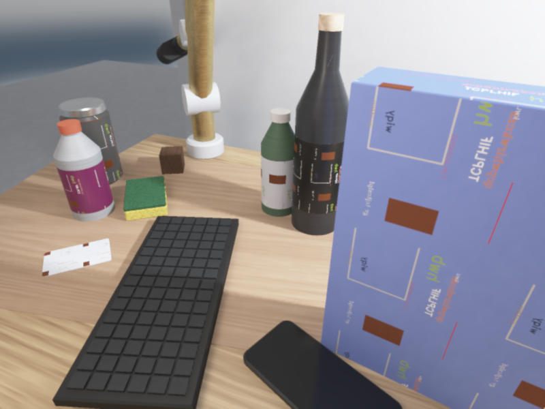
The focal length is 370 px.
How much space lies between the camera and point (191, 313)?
422mm

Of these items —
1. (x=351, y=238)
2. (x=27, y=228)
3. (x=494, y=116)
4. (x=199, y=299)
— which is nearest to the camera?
(x=494, y=116)

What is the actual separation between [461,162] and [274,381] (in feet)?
0.854

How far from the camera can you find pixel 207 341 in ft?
1.279

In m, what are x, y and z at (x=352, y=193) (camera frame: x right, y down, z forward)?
(0.063, -0.009, 0.294)

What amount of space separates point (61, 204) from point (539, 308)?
67.5 cm

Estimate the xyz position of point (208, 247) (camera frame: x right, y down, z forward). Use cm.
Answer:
(-8.9, 5.9, 51.8)

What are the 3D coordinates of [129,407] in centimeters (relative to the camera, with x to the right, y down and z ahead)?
(-13.0, 18.5, 33.7)

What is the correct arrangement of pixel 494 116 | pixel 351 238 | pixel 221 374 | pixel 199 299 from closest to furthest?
pixel 494 116 < pixel 351 238 < pixel 221 374 < pixel 199 299

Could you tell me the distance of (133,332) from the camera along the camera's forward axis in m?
0.395

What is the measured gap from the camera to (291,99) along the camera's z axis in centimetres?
100.7

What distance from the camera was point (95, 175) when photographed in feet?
1.873

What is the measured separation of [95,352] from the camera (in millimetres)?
375

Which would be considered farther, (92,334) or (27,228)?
(27,228)

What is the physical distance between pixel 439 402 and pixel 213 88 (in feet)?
2.098

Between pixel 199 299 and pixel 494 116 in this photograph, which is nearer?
pixel 494 116

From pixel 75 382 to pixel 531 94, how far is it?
17.02 inches

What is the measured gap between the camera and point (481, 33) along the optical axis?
78.1 cm

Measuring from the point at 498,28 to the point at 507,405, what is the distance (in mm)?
750

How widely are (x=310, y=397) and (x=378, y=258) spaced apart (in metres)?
0.149

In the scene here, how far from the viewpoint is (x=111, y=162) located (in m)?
0.683

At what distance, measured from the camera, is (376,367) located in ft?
1.219
